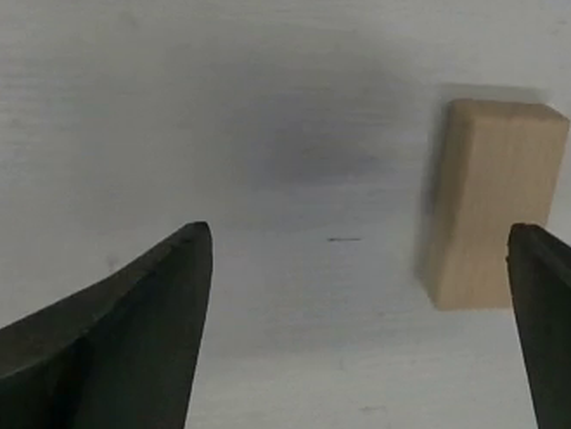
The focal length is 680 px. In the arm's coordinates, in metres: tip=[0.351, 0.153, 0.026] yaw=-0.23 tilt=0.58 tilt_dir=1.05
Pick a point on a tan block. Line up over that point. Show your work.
Tan block: at (494, 201)
Spot straight below the gripper: (338, 157)
Gap right in the image ≈ 0.042 m
Gap up in the image ≈ -0.012 m
Image right, in the arm's axes = (cos(yaw), sin(yaw)) = (cos(-0.23), sin(-0.23)) = (0.974, -0.228)
Image up, in the arm's axes = (-sin(yaw), cos(yaw)) = (0.228, 0.974)
Move = gap right × image right + gap up × image up = 0.042 × (0.974, -0.228) + (-0.012) × (0.228, 0.974) = (0.038, -0.021) m
Target = tip + move = (0.351, 0.153) + (0.038, -0.021) = (0.389, 0.132) m
Distance to move = √(0.038² + (-0.021)²) = 0.043 m
Lined up to begin with (within 0.02 m)? 0.043 ≥ 0.02, so no
